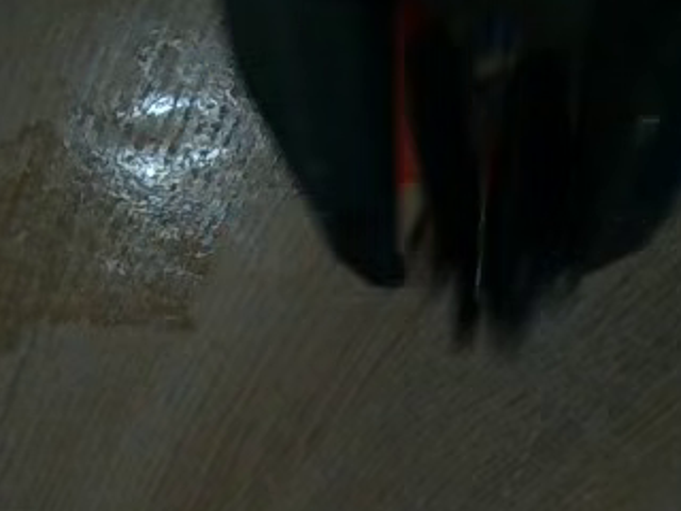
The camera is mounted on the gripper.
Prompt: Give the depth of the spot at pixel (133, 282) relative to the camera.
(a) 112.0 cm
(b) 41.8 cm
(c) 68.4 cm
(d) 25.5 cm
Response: d

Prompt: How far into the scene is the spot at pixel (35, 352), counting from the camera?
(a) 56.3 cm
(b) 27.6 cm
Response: b

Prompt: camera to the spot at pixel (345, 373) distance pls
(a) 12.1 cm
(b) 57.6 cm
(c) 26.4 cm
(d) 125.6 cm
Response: c

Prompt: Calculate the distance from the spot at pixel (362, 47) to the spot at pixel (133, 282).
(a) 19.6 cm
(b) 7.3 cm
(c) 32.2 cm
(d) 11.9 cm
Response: a

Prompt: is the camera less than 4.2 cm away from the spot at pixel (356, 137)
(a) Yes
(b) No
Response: b

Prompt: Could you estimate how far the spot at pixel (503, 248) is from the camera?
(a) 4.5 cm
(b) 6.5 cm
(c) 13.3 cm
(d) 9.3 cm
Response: d

